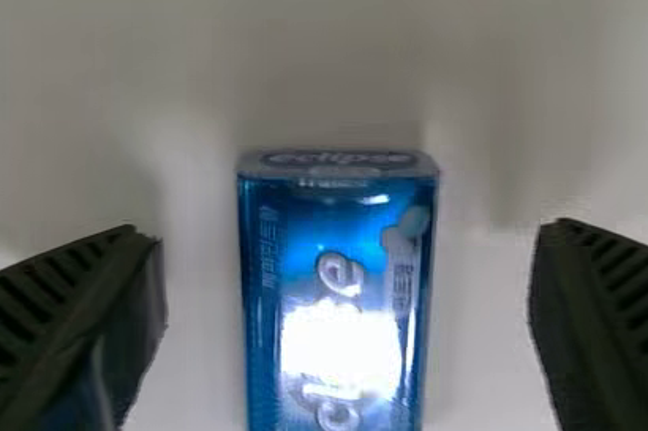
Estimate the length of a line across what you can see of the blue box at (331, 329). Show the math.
Real size ≈ 3.5 cm
Endpoints: (244, 329), (427, 329)
Size in pixels = 427 - 244 = 183 px
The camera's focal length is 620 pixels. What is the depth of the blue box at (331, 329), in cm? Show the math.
Distance from the camera = focal length · real size / size in pixels = 620 · 3.5 / 183 = 11.9 cm
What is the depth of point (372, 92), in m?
0.129
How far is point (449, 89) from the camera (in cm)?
13.1
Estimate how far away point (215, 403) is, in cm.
14.5
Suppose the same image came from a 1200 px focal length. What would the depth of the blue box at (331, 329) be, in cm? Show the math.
Distance from the camera = focal length · real size / size in pixels = 1200 · 3.5 / 183 = 23.0 cm
